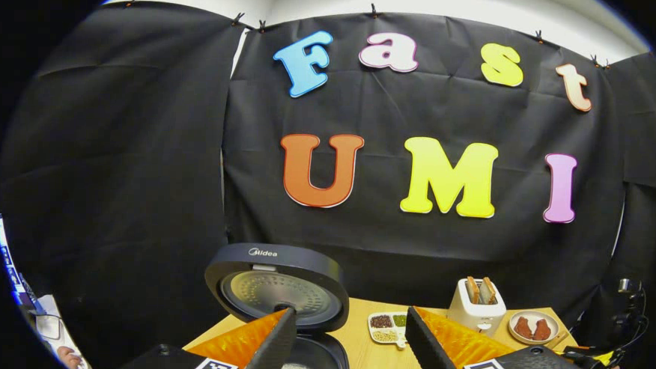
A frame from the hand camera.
[INFO] camera depth of pixel (x=302, y=83): 0.89 m
[INFO] camera range to pixel (x=515, y=287): 0.58 m
[INFO] pixel (x=192, y=90) depth from viewpoint: 0.78 m
